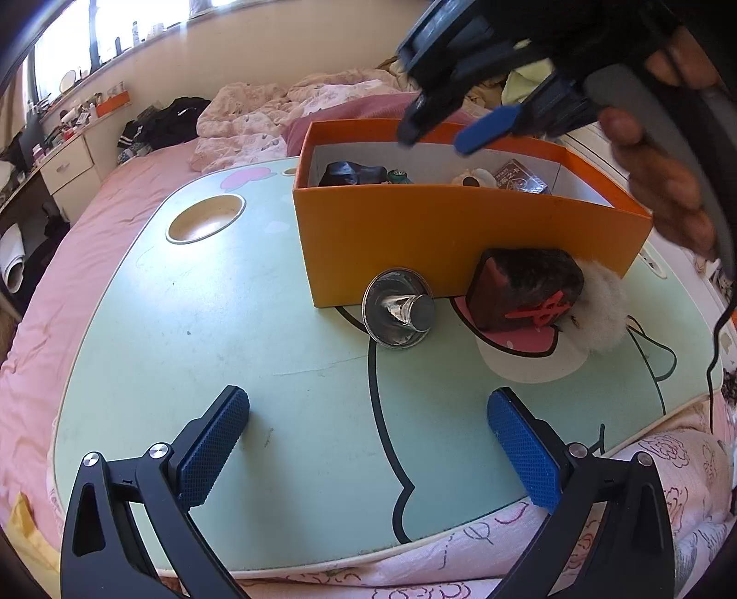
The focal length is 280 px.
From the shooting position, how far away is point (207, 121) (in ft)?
2.370

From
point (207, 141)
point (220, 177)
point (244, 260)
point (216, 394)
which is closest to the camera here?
point (216, 394)

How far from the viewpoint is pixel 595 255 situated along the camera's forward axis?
0.130 m

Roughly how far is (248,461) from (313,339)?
0.065 m

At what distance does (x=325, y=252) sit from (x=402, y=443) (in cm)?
8.6

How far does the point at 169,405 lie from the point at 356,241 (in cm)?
12.0

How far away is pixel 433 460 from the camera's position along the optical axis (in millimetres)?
98

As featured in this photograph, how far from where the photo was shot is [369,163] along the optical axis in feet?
0.658

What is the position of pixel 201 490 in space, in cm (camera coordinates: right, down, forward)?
(-5.0, 5.4, 6.2)

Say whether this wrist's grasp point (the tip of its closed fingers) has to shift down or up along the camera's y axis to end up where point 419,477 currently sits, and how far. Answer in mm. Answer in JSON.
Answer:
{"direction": "down", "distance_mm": 30}

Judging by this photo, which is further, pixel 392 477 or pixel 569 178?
pixel 569 178

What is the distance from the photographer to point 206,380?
0.119 metres

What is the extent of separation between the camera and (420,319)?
0.386 feet

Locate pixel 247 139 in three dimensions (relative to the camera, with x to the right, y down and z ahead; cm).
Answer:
(-31.7, -45.1, 61.5)

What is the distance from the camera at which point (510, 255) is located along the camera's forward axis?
4.66 inches

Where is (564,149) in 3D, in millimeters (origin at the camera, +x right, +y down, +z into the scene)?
(192, -153, 191)

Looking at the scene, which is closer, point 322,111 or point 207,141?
point 322,111

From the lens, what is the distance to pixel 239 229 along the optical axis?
0.651 feet

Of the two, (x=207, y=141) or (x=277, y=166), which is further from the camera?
(x=207, y=141)

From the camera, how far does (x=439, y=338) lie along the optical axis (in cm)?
13.5

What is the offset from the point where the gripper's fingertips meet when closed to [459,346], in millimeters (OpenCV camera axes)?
(46, -17, 2)

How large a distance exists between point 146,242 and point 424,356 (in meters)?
0.252

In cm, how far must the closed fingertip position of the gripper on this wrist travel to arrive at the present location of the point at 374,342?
2.0

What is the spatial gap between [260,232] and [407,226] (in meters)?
0.125

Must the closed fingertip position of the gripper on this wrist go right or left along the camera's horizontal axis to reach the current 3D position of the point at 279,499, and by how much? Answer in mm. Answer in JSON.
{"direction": "left", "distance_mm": 33}

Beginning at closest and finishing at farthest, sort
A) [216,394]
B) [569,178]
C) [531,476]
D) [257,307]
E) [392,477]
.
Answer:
[531,476]
[392,477]
[216,394]
[257,307]
[569,178]

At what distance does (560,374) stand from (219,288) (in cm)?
20.2
